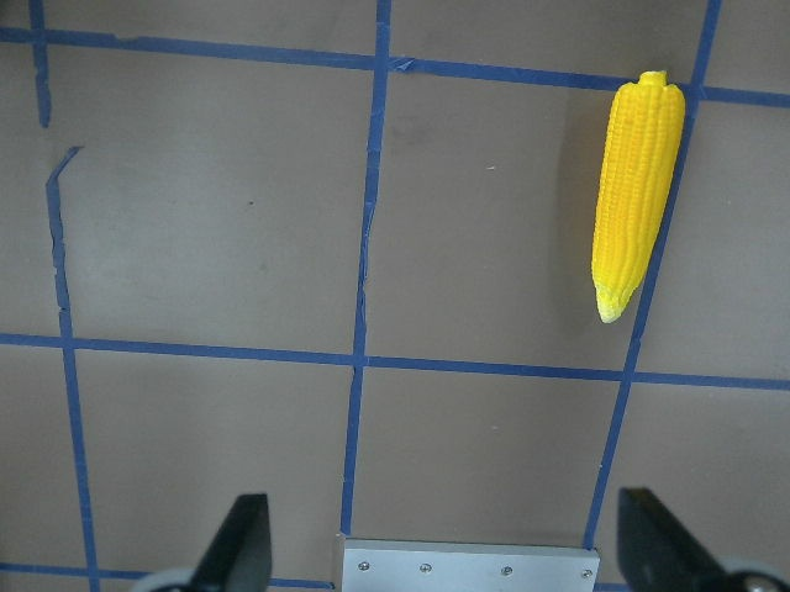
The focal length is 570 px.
Q1. Are my finger tips less than 0.14 m off from the corn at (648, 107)? Yes or no?
A1. no

